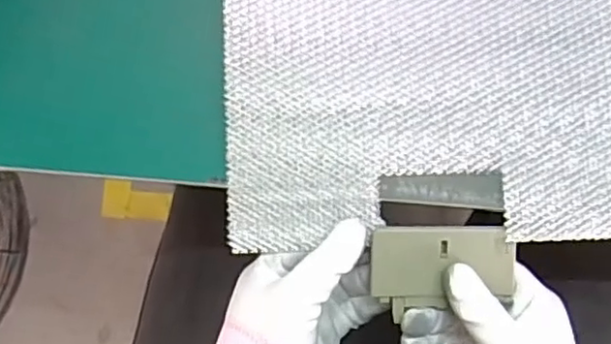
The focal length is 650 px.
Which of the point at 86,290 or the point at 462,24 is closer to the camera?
the point at 462,24

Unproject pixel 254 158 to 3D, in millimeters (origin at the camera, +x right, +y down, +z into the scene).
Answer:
(-30, -8, 381)

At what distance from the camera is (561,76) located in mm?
378

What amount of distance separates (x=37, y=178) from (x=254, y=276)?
0.826 metres

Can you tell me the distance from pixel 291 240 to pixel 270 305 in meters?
0.042

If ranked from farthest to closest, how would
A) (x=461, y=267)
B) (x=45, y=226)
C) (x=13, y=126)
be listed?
(x=45, y=226), (x=13, y=126), (x=461, y=267)

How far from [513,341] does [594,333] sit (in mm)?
191

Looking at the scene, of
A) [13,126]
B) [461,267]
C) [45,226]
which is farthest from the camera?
[45,226]

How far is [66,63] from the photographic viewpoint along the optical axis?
42.2cm

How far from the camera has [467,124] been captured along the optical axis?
0.380 meters

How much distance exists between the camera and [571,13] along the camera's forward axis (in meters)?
0.381

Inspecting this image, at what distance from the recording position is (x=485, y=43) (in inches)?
15.09

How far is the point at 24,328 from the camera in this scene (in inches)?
44.46

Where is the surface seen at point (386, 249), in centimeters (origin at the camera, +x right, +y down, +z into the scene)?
(4.8, 4.5, 38.2)

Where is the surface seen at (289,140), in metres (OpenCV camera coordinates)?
(-0.009, -0.019, 0.383)

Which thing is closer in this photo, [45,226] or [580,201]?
[580,201]

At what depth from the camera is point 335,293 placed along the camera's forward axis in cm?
42.0

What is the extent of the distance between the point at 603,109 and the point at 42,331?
103.0 centimetres

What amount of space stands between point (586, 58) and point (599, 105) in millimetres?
29

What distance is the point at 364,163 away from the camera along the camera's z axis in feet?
1.252

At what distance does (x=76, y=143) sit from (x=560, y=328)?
0.323m

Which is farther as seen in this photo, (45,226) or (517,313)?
(45,226)

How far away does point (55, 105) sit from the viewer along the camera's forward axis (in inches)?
16.59
